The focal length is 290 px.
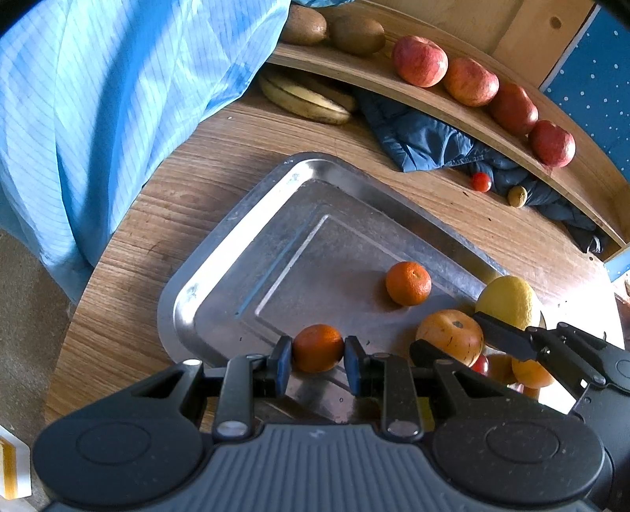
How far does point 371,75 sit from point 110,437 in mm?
328

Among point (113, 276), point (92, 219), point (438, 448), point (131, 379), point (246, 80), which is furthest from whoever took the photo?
point (246, 80)

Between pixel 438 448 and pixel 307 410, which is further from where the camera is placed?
pixel 307 410

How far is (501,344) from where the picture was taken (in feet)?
0.542

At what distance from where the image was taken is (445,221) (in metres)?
0.264

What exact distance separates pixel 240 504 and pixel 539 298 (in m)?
0.338

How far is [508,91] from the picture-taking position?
0.244 metres

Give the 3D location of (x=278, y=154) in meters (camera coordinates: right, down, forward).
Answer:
(-0.036, -0.107, 0.250)

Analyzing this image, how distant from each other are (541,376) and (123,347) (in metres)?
0.300

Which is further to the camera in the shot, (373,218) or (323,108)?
(323,108)

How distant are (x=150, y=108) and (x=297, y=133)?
0.156 meters

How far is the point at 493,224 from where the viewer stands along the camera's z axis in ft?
0.935

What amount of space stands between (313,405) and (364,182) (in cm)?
17.7

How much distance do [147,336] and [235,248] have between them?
0.083m

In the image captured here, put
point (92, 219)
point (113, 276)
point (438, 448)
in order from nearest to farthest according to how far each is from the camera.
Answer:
point (438, 448) < point (113, 276) < point (92, 219)

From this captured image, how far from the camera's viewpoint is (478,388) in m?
0.075

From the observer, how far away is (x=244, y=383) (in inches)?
3.15

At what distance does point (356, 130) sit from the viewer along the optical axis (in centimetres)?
29.7

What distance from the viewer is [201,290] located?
0.173m

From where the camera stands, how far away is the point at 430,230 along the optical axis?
23.5 centimetres

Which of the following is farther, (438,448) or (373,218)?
(373,218)

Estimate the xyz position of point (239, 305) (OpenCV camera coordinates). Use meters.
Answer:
(-0.050, 0.021, 0.180)

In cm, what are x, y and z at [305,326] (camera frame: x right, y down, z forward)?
(-0.8, 3.4, 18.4)
